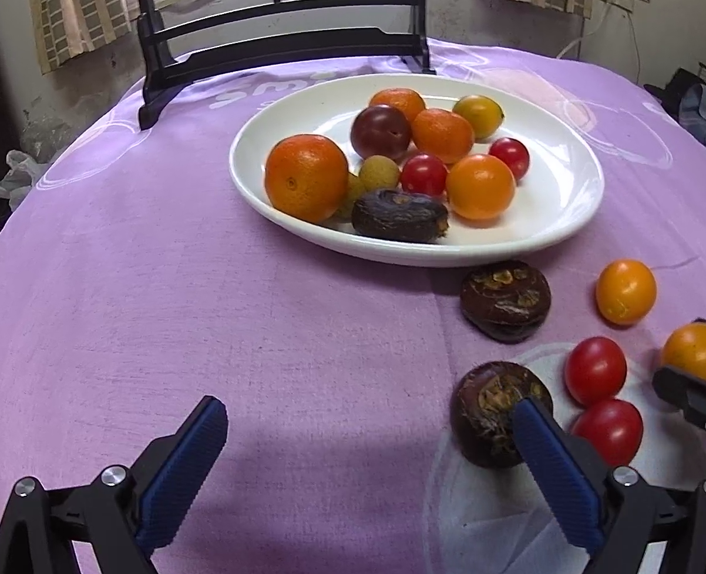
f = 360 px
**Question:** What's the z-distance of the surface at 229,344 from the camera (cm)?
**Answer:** 16.1

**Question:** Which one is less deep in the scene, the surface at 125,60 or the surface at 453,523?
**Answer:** surface at 453,523

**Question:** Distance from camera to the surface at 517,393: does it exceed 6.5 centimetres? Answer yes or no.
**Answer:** Yes

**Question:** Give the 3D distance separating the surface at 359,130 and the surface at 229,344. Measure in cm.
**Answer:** 15.6

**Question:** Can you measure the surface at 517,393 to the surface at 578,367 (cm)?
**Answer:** 3.4

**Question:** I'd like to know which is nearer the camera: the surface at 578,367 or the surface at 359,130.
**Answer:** surface at 578,367

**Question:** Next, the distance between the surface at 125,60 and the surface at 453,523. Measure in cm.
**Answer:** 131.8

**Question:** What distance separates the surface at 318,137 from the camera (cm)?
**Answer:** 16.5

